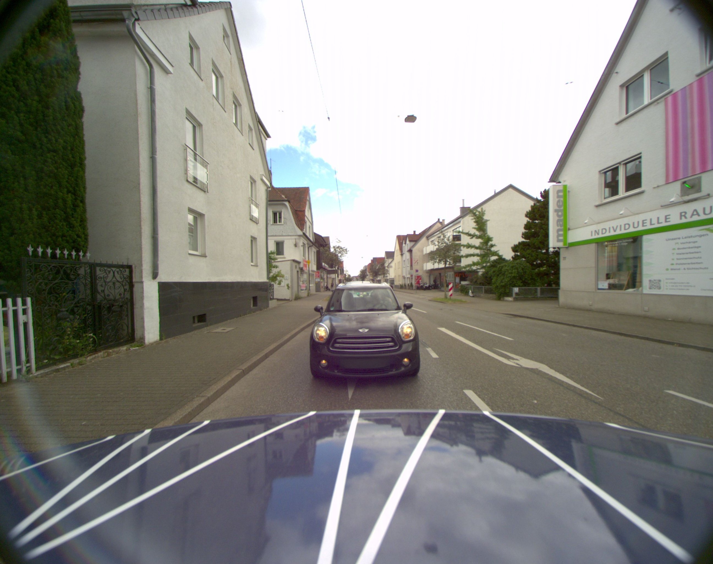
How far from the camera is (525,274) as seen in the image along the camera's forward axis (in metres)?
17.2

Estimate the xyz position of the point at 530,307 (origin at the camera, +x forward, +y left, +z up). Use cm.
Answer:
(1430, -986, -128)

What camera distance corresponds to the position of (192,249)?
816 cm

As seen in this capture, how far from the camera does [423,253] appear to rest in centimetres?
4469

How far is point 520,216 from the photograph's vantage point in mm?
30085

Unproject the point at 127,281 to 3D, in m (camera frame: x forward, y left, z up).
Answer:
(5.62, 5.16, 0.08)

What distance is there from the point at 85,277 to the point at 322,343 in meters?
5.81

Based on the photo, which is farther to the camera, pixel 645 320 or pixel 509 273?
pixel 509 273

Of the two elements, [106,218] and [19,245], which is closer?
[19,245]

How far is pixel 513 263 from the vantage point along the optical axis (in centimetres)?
1783

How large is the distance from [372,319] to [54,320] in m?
5.38

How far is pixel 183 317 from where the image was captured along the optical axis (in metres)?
7.19

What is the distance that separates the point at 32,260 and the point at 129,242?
1.81 metres

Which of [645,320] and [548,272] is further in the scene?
[548,272]

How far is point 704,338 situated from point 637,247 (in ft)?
18.0

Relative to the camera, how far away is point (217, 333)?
26.3 ft

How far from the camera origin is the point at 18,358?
3679 millimetres

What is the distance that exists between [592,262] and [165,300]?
53.6 feet

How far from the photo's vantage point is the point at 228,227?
981 centimetres

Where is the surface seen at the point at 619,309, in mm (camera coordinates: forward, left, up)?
(10134, -10589, -1007)

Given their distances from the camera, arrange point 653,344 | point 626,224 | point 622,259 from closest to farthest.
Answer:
point 653,344 < point 626,224 < point 622,259

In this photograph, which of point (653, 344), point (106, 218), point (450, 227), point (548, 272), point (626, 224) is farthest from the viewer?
point (450, 227)

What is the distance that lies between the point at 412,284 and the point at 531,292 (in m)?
27.5
